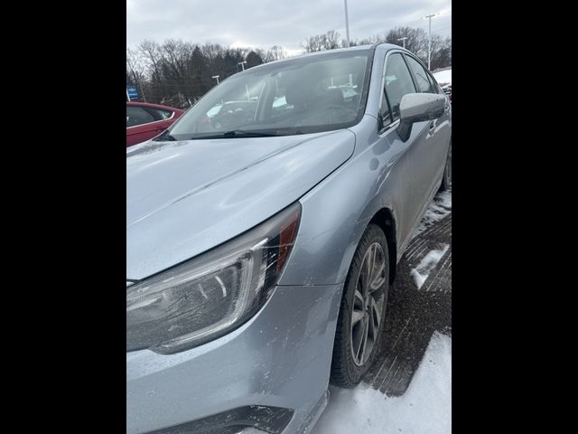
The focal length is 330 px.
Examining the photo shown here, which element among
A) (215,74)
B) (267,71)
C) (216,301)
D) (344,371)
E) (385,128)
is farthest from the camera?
(215,74)

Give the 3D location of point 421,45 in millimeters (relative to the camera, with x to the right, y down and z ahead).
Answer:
(17748, -22957, 44219)

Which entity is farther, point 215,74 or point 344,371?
point 215,74

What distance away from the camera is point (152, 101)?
128 ft

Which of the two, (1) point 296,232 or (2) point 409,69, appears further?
(2) point 409,69

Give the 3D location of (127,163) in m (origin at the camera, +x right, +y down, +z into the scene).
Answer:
(-0.83, -0.28, 1.69)

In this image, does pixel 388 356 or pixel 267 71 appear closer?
pixel 388 356

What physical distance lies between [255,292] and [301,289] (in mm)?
154

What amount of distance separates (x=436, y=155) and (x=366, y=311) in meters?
1.85

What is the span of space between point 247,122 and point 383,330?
4.93 ft

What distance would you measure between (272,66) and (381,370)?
2147mm

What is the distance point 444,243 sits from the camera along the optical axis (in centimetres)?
292

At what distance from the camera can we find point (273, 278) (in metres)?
0.95

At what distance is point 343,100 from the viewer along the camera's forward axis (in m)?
1.86

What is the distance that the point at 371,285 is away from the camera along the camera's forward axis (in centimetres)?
159

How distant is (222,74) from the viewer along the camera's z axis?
48.4 metres

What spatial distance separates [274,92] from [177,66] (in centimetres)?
4982

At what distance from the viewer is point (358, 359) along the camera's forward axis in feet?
4.91

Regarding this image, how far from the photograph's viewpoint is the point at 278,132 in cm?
174

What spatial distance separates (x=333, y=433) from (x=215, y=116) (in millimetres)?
1927

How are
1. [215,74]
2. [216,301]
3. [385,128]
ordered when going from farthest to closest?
[215,74], [385,128], [216,301]

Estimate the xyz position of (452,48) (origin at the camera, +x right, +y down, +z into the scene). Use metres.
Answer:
(0.69, -0.70, 1.38)

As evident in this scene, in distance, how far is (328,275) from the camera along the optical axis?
42.8 inches
